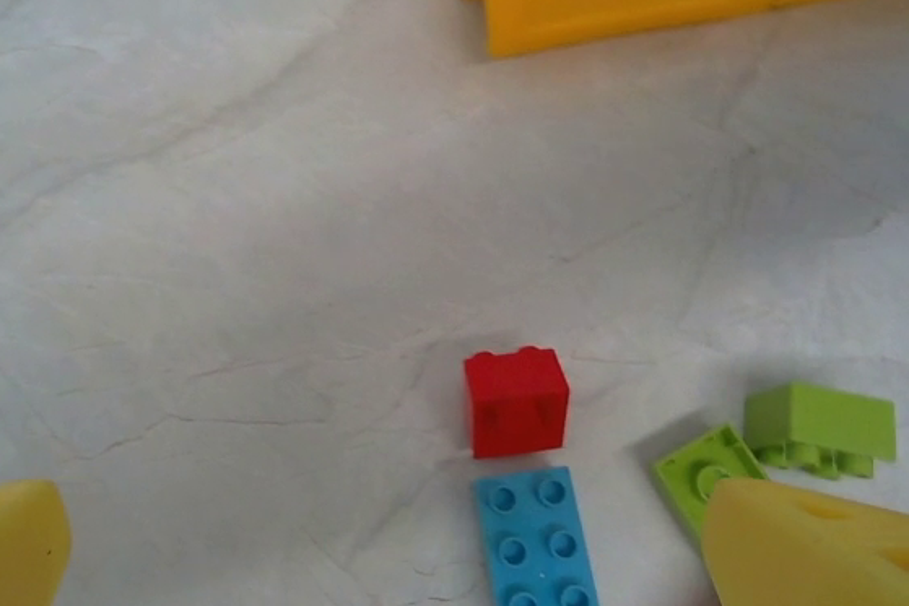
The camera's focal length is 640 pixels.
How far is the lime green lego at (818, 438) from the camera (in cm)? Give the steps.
Actual size: about 2.7 cm
Endpoints: (812, 471), (829, 389)
Size in pixels = sqrt((829 - 812)^2 + (471 - 389)^2) = 84 px
Distance from the camera = focal length * actual size / size in pixels = 640 * 2.7 / 84 = 20.6 cm
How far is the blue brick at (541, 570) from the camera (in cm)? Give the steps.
Actual size: about 3.1 cm
Endpoints: (492, 580), (589, 561)
Size in pixels = sqrt((589 - 492)^2 + (580 - 561)^2) = 99 px
Distance from the camera = focal length * actual size / size in pixels = 640 * 3.1 / 99 = 20.0 cm
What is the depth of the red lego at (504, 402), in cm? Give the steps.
Actual size: about 3.2 cm
Endpoints: (469, 406), (568, 396)
Size in pixels = sqrt((568 - 469)^2 + (406 - 396)^2) = 100 px
Distance from the camera = focal length * actual size / size in pixels = 640 * 3.2 / 100 = 20.5 cm
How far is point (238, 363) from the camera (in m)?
0.248
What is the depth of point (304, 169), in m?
0.276
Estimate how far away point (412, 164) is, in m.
0.274
